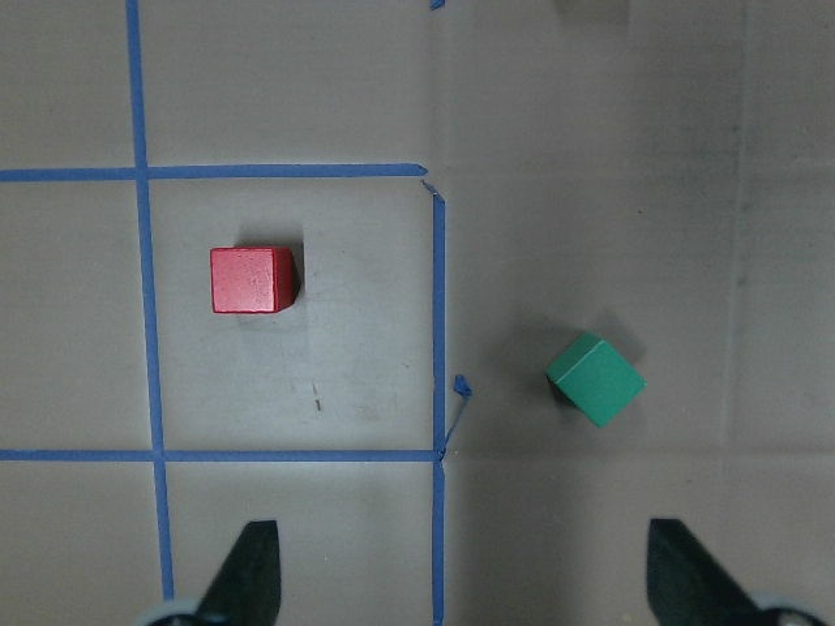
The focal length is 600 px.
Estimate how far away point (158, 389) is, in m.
0.508
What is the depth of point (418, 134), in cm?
47.8
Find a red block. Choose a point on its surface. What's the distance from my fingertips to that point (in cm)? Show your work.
Where the fingertips would meet: pixel (467, 532), depth ≈ 16.0 cm
Red block: pixel (253, 279), depth ≈ 44.5 cm
Forward = object depth - fingertip depth = 44.5 - 16.0 = 28.5 cm
Right of the fingertips ≈ -13.5 cm
Down from the fingertips ≈ -8.4 cm
Straight-line distance = sqrt(forward^2 + right^2 + down^2) = sqrt(28.5^2 + (-13.5)^2 + (-8.4)^2) = 32.6 cm
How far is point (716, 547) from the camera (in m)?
0.514
